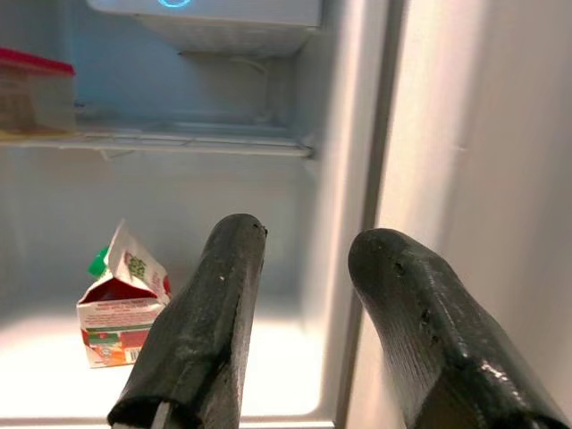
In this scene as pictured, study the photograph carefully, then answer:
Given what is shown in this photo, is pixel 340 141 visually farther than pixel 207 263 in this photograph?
Yes

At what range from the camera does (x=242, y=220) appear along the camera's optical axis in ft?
0.30

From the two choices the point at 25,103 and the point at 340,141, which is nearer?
the point at 340,141

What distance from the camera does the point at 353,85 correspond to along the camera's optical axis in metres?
0.22

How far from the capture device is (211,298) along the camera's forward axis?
0.206ft

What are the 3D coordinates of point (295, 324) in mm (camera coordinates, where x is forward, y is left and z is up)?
(383, -11, -121)

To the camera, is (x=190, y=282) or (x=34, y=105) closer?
(x=190, y=282)

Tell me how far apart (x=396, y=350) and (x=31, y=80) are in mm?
387

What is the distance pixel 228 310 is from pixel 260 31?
1.069 feet

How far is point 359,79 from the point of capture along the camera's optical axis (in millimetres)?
215

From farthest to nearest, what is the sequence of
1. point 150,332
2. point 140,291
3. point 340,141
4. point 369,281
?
point 140,291, point 340,141, point 369,281, point 150,332

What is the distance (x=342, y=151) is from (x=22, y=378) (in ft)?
1.11

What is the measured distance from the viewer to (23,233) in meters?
0.45

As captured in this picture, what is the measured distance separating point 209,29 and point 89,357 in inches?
12.96

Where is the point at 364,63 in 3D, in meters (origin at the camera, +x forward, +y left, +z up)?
(0.212, -0.047, 0.087)

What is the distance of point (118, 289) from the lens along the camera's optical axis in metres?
0.32

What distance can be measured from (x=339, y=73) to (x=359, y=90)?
33 millimetres

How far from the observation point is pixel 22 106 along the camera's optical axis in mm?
328

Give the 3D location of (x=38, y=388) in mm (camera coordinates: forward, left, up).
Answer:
(310, 211, -152)

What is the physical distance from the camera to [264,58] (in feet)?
1.70

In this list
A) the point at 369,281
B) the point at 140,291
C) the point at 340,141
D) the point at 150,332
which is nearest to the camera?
the point at 150,332

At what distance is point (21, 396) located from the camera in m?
0.30

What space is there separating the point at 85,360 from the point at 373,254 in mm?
355
